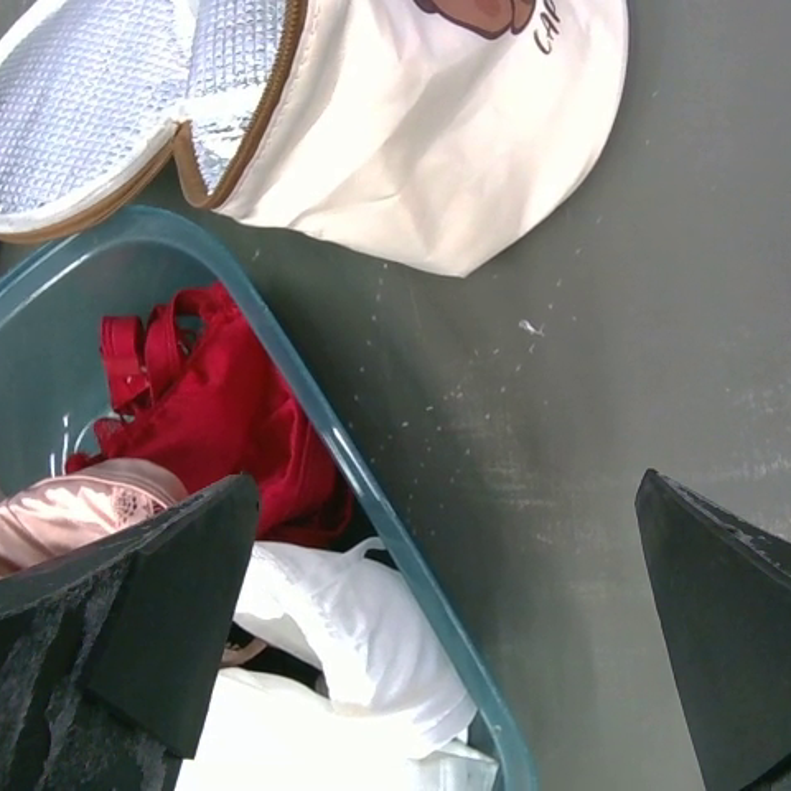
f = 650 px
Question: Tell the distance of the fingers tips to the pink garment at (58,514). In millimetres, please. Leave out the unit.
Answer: 223

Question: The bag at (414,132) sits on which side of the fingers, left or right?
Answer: left

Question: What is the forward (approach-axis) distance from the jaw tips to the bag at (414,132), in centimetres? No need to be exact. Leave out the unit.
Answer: 14

